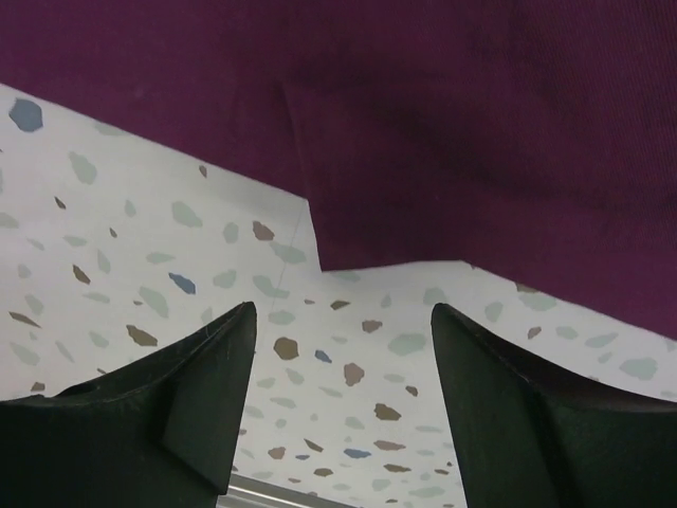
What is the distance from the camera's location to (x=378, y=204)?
0.16 meters

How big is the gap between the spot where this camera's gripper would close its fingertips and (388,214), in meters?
0.04

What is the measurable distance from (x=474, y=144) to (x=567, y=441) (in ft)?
0.35

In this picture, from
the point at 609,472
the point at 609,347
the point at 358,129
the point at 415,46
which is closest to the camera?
the point at 609,472

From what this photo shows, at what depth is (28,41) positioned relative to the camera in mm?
140

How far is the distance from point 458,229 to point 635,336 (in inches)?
4.10

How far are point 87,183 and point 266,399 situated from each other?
0.523 feet

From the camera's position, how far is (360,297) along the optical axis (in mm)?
198

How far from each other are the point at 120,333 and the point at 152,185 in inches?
4.34

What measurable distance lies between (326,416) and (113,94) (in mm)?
210

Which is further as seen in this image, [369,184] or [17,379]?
[17,379]

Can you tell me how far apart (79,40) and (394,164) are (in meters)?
0.12

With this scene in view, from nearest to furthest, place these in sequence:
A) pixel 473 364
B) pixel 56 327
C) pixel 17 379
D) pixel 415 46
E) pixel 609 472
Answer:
pixel 609 472 → pixel 473 364 → pixel 415 46 → pixel 56 327 → pixel 17 379

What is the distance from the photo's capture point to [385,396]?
244mm

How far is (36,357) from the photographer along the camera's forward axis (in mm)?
266

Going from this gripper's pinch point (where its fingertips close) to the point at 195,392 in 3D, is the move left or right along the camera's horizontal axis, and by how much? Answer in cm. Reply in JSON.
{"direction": "left", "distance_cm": 3.1}

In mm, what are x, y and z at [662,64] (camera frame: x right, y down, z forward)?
(91, -57, 119)

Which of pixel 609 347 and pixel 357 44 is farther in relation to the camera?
pixel 609 347

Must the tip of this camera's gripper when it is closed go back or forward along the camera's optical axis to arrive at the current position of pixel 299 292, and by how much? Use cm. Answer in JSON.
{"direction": "forward", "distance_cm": 5.1}

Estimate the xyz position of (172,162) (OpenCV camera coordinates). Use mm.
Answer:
(-69, -39, 165)

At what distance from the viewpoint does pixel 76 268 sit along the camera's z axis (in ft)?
0.69

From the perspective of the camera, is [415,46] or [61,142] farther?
[61,142]

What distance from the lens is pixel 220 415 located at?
107 mm

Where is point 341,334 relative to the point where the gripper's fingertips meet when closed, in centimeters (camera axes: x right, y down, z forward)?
(-0.2, 2.1, 6.6)

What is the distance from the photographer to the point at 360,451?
287 mm

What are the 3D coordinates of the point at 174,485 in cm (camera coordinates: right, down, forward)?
(-3.3, 4.3, 7.9)

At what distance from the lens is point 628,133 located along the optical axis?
13.3cm
